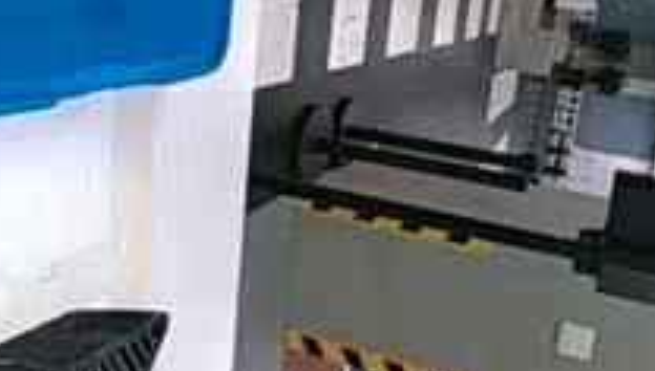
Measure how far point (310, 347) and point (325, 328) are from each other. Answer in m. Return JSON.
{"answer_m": 0.121}
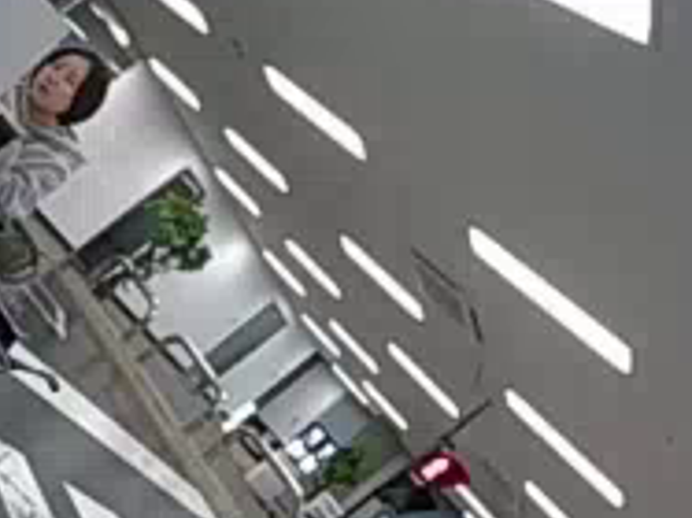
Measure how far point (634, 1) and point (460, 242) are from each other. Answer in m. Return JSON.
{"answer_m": 2.949}
